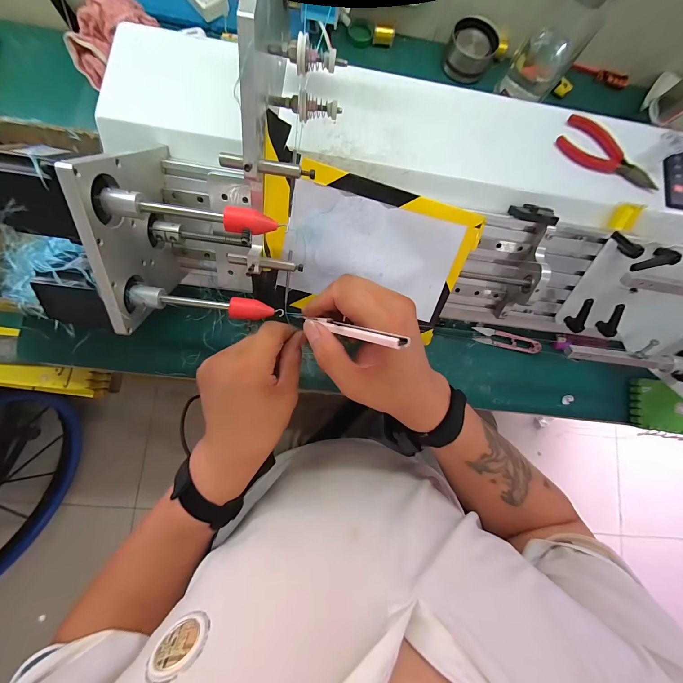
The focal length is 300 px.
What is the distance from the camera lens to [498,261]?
35.9 cm

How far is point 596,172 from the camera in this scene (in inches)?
13.26

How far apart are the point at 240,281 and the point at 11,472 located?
1.160 m

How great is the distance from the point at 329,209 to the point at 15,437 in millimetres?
1196

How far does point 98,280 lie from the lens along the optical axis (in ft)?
0.802

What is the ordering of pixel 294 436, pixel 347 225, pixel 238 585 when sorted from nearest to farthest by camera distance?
1. pixel 238 585
2. pixel 347 225
3. pixel 294 436

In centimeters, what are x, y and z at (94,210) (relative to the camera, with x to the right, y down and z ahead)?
(-18.1, -9.6, 22.3)

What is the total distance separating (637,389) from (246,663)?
586 mm

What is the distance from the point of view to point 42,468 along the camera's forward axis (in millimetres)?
999

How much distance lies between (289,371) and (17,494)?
1.234 m

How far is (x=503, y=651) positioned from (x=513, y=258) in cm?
34.9

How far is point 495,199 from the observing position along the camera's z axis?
13.42 inches

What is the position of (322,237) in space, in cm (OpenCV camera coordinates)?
(-1.9, -10.7, 31.2)

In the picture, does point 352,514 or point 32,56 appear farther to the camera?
point 32,56

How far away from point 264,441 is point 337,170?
0.268 metres

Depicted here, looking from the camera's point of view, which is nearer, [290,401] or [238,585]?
[238,585]

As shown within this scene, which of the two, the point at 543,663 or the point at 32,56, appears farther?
the point at 32,56

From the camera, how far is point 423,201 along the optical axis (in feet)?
0.971

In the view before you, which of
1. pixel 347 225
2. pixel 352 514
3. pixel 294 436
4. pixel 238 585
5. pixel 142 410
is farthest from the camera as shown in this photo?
pixel 142 410

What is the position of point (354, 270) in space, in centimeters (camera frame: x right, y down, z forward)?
(1.4, -7.6, 32.7)

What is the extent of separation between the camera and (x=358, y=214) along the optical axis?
30.6 cm

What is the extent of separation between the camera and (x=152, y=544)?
0.289 metres

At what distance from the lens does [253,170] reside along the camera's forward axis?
0.230m
